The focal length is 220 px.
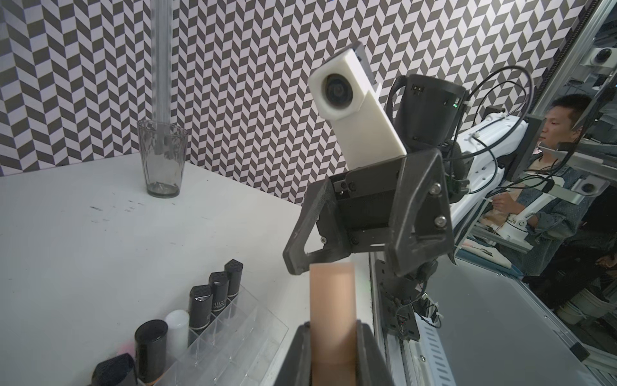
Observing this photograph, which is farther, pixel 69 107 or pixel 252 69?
pixel 252 69

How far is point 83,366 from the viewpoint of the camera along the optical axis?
21.8cm

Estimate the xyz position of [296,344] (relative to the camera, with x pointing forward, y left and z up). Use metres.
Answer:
(0.078, 0.011, -0.046)

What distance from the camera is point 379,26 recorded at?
54.2 centimetres

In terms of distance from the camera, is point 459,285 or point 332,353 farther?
point 459,285

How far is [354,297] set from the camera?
95 millimetres

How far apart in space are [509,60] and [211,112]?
82.6 cm

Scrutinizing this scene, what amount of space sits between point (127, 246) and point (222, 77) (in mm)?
504

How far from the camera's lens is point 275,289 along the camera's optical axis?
1.237ft

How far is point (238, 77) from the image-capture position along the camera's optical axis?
0.627 m

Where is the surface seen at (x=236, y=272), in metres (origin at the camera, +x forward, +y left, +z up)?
(0.279, 0.117, -0.079)

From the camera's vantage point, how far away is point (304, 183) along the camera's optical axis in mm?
722

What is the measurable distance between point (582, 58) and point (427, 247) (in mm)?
743

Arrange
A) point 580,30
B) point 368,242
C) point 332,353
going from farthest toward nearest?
1. point 580,30
2. point 368,242
3. point 332,353

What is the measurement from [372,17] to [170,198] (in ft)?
2.100

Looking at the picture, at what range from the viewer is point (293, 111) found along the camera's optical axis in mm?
644

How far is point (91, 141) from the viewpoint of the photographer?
511 millimetres

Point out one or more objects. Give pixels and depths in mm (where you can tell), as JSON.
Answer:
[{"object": "clear organizer", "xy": [240, 334]}, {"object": "beige lipstick", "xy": [332, 300], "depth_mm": 90}]
